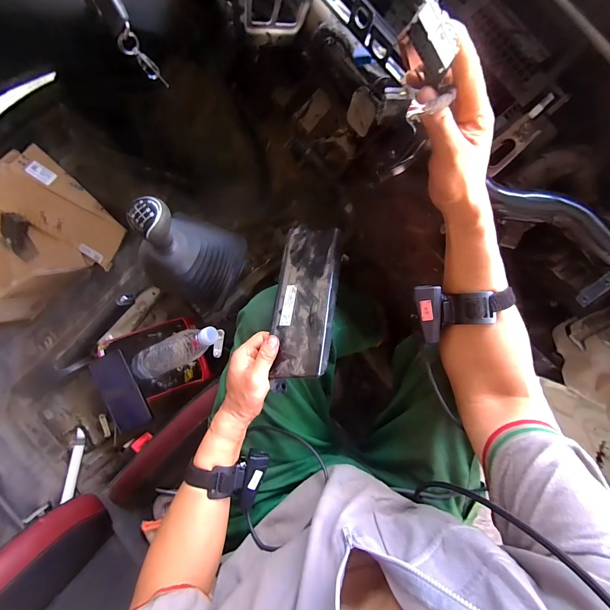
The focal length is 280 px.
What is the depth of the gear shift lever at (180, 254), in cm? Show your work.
Edges: (127, 218), (243, 271)
Actual span ≈ 20.6 cm
Span in the image = sqrt((243 - 127)^2 + (271 - 218)^2) = 128 px
Distance = focal length * actual span / span in the image = 280 * 20.6 / 128 = 45.1 cm
